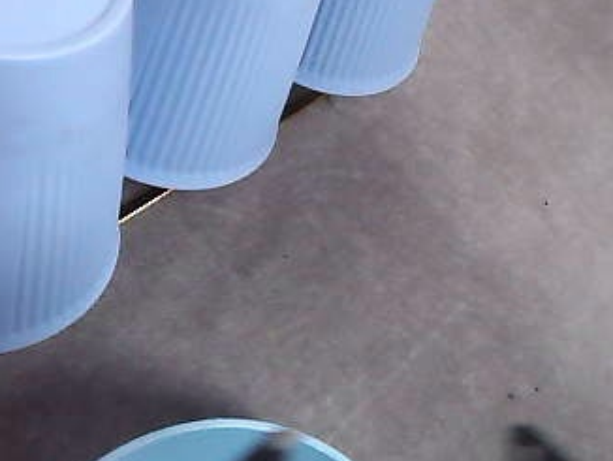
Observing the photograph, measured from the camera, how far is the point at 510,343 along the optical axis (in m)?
0.363

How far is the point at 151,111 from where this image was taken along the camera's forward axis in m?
0.264

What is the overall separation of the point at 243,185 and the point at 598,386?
18.0 cm

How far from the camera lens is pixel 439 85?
420 millimetres

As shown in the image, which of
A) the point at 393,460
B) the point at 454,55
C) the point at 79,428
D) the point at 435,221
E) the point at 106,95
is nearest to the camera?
the point at 106,95

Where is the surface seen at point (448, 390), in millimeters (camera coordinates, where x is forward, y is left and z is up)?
(343, -58, -65)

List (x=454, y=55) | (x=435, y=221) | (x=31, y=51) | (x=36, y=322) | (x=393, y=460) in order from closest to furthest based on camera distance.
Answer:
(x=31, y=51) → (x=36, y=322) → (x=393, y=460) → (x=435, y=221) → (x=454, y=55)

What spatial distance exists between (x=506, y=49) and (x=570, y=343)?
16.6cm

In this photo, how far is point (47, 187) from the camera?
0.205 m

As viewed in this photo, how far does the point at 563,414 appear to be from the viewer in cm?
35.6

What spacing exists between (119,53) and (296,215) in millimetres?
169

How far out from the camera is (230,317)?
327 mm

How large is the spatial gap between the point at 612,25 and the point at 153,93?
332 millimetres

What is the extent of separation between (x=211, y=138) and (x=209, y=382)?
0.093 meters

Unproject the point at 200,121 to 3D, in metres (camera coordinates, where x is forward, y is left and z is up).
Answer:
(0.267, 0.032, 0.033)

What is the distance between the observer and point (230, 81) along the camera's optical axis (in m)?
0.258

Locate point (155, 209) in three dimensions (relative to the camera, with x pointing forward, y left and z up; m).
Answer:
(0.338, 0.058, 0.008)

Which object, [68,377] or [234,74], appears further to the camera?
[68,377]

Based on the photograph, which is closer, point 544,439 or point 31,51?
point 31,51

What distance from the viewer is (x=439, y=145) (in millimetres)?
402

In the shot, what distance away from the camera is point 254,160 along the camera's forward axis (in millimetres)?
300

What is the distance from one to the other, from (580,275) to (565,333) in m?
0.034

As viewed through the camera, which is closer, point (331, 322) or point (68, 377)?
point (68, 377)
